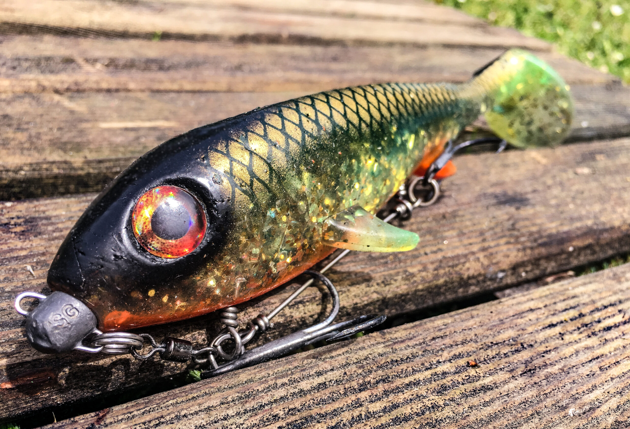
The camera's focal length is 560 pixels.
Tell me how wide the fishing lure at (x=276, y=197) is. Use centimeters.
4.3 cm.

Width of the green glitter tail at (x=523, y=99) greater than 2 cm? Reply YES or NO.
YES.

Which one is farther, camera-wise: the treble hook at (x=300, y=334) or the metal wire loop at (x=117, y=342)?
The treble hook.

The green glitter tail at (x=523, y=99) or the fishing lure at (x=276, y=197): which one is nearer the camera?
The fishing lure.

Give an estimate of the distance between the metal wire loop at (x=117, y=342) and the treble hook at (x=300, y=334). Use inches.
1.7 in.

